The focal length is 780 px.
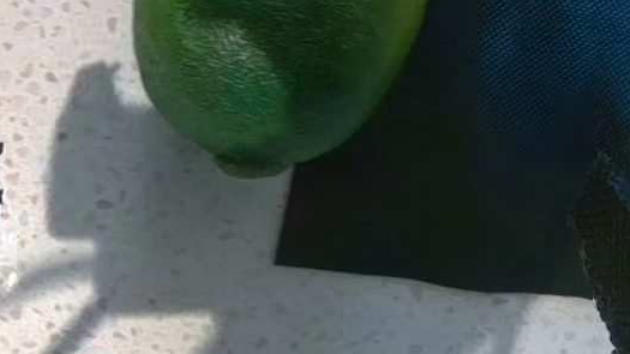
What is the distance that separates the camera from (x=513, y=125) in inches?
8.20

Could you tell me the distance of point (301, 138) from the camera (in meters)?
0.16

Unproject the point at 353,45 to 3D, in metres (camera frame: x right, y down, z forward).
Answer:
(0.007, -0.026, 0.155)

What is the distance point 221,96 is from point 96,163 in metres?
0.05

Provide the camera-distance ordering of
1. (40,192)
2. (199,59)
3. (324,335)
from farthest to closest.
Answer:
(324,335) → (40,192) → (199,59)

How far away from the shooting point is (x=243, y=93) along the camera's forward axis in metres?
0.15

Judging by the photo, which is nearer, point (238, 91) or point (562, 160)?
point (238, 91)

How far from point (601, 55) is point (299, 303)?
10.0 centimetres

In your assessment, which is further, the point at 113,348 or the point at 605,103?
the point at 605,103

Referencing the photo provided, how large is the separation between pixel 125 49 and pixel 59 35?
16mm

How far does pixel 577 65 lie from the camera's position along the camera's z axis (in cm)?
21.1

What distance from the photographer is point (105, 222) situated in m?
0.18

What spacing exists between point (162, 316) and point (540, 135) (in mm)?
108

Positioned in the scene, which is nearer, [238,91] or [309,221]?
[238,91]

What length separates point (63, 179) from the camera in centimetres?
18.1

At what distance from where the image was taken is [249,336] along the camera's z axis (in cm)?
19.8

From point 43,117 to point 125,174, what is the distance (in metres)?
0.02

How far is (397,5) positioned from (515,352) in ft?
0.35

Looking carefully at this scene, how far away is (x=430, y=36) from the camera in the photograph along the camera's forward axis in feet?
0.65

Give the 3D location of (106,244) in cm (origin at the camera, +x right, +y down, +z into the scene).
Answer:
(-5.2, 1.6, 18.6)

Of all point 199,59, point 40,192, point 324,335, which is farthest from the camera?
point 324,335

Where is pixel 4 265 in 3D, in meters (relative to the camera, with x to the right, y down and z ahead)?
(-0.076, 0.021, 0.180)

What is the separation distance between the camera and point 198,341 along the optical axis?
0.638ft
